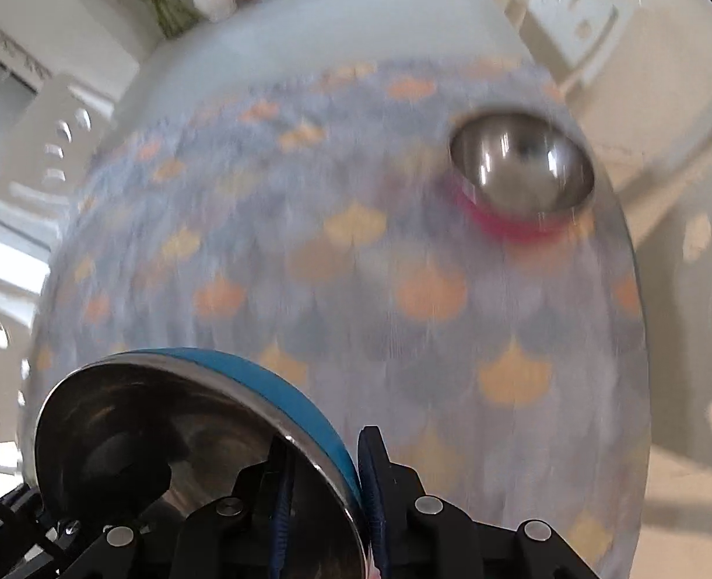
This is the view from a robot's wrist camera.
### Is the pink bowl at (520, 171) nearer to the point the photo was taken from than the blue bowl at (258, 382)? Answer yes or no.
No

### Along the viewing direction, how far away is pixel (473, 57) in mm? A rough figure will do.
387

### closer to camera: pixel (378, 88) or pixel (501, 179)?
pixel (501, 179)

### Camera-to-pixel (69, 84) range in mm? A rough figure will do.
531

